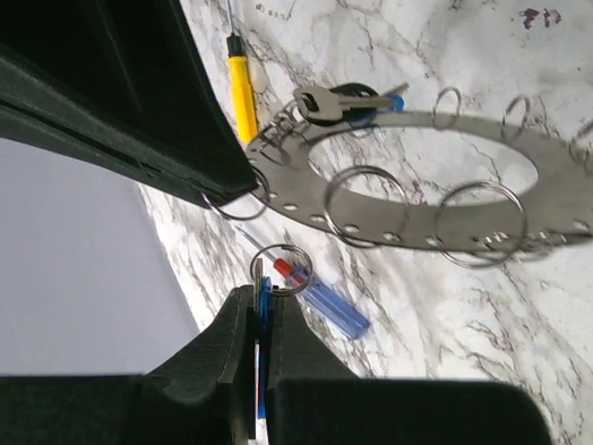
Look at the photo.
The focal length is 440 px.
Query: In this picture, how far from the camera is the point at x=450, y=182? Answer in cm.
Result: 31.4
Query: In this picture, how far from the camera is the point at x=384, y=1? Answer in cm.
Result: 31.1
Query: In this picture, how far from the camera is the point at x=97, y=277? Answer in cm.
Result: 67.2
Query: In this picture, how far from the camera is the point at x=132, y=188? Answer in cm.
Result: 74.9
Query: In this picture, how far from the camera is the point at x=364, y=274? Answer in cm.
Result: 40.0
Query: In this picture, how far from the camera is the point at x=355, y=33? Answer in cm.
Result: 33.5
